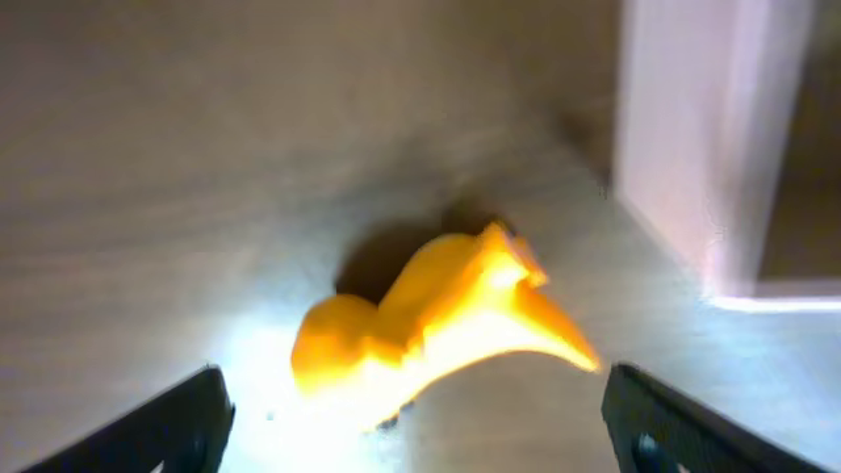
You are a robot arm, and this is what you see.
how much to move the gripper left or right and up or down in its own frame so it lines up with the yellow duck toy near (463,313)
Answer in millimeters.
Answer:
right: 18 millimeters, down: 38 millimeters
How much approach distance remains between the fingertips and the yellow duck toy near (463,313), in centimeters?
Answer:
8.1 centimeters
